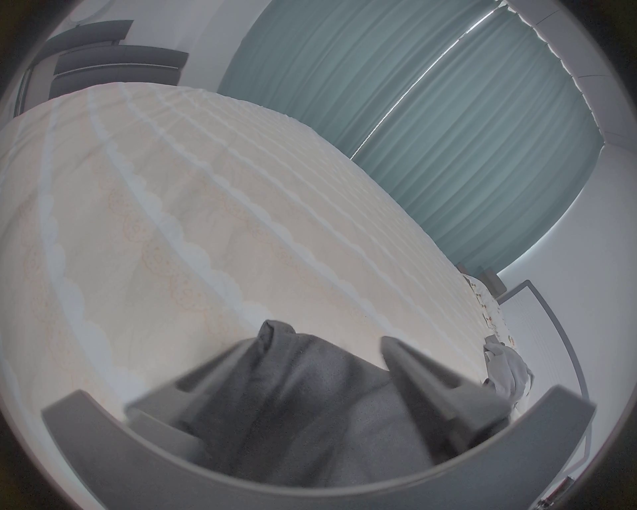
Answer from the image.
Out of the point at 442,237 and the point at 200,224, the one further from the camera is the point at 442,237.
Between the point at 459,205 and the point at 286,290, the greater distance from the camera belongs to the point at 459,205.
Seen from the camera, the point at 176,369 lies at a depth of 60 millimeters.
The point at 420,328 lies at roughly 217 millimeters from the camera.
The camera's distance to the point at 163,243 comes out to 91 millimeters.
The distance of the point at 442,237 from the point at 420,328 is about 1412 millimeters.
